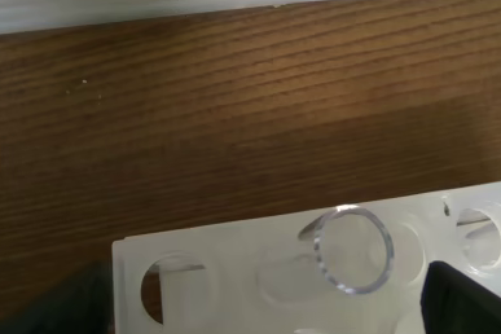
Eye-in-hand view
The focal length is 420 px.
**Question:** fingers to the rack seen at column 247, row 273 how far
[m]
**Answer:** 0.015 metres

